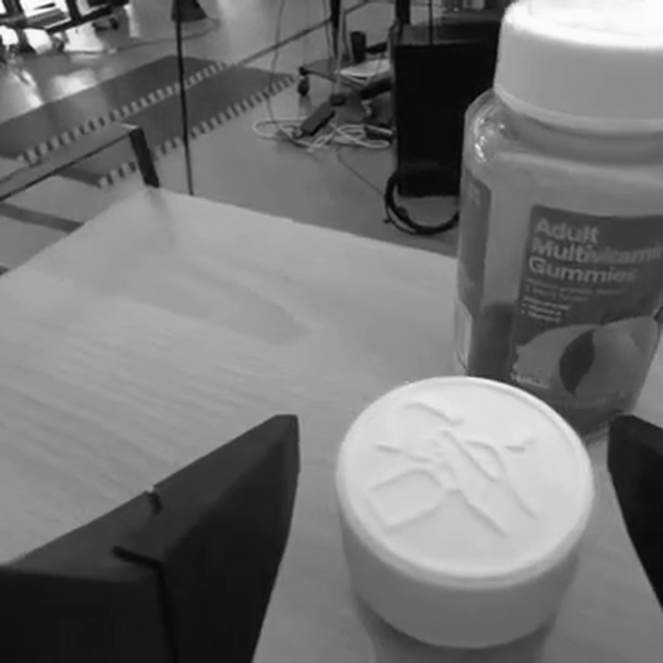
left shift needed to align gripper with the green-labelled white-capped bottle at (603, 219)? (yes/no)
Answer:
No.
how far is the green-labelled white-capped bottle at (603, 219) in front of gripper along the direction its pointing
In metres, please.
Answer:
About 0.037 metres.
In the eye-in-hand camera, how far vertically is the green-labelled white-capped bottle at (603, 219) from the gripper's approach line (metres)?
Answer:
Up: 0.033 metres.
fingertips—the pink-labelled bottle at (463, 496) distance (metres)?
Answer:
About 0.024 metres.
